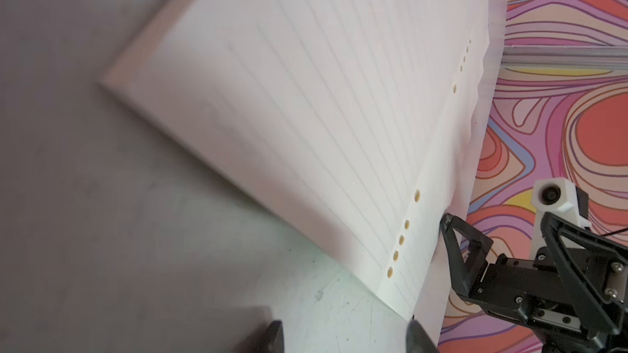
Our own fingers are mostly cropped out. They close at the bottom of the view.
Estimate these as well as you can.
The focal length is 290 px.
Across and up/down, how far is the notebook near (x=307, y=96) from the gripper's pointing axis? Left: 1.0 cm, up: 6.9 cm.
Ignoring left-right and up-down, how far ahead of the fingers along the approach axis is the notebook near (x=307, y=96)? Roughly 1.7 cm.
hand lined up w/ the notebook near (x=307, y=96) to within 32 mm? No.
